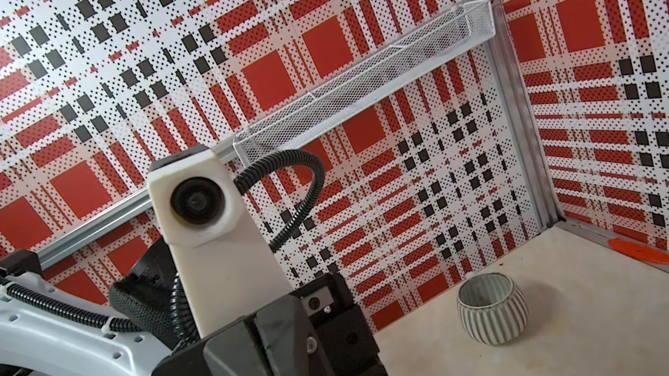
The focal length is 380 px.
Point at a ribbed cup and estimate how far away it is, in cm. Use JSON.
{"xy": [495, 319], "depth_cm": 55.0}
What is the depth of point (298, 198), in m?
0.715
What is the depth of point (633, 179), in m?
0.598
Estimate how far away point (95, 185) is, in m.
0.644
